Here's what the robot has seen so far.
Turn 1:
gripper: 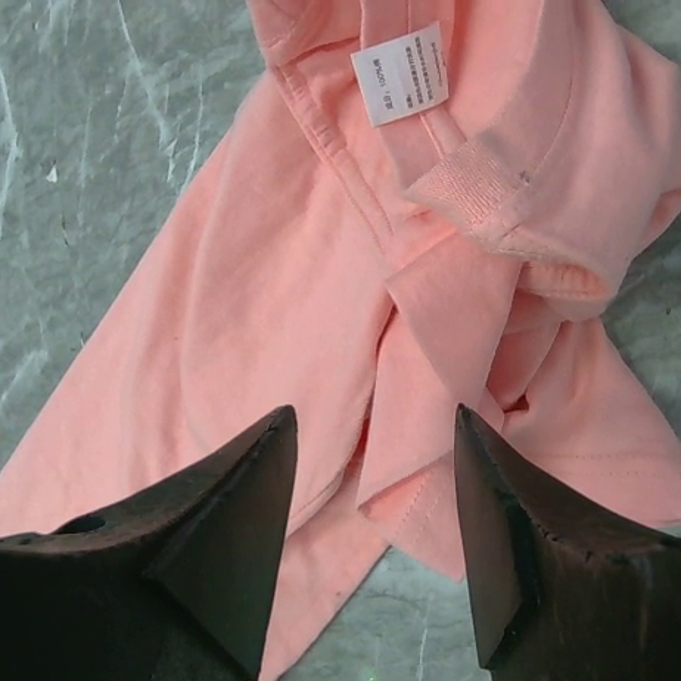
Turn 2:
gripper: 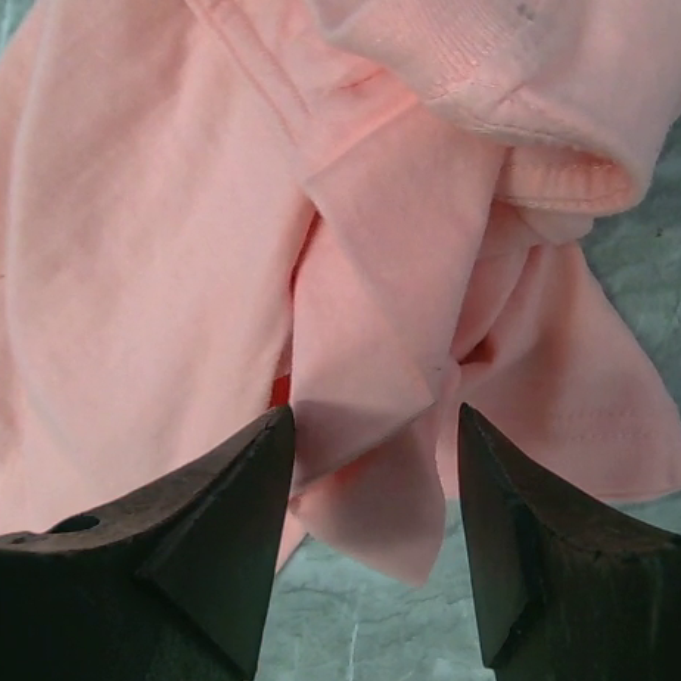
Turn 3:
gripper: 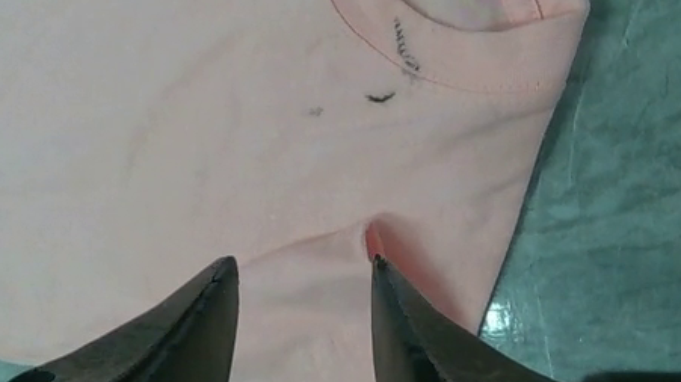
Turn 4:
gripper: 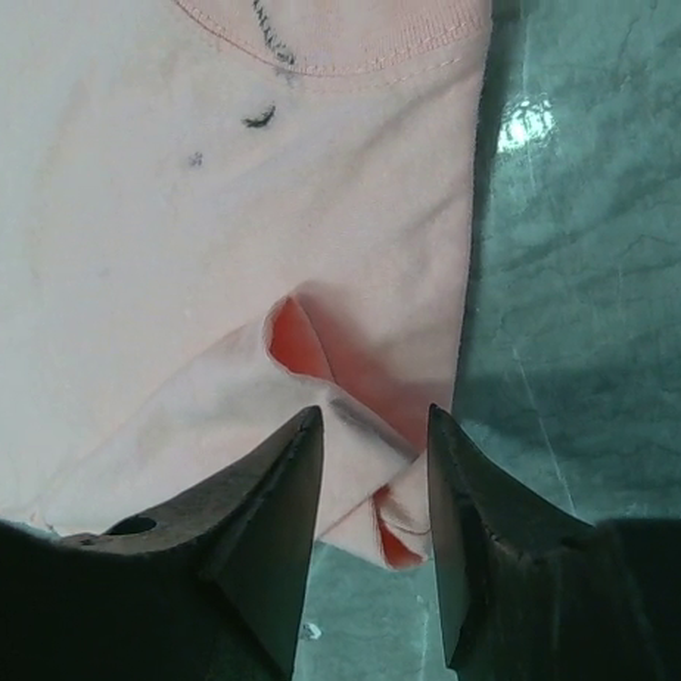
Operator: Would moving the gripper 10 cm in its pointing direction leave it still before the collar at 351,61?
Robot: No
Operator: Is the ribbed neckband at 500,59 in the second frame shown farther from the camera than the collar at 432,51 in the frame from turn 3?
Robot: No
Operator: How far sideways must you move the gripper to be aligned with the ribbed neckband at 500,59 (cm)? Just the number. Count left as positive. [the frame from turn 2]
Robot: -2.3
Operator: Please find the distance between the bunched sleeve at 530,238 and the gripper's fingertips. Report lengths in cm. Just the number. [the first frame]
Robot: 6.4
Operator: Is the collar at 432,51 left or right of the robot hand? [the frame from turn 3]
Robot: right
